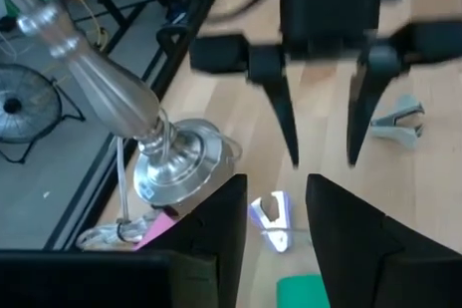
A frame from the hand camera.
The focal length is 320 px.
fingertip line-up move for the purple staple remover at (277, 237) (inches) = 0.8 to the right, 6.1 down
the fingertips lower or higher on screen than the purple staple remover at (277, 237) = higher
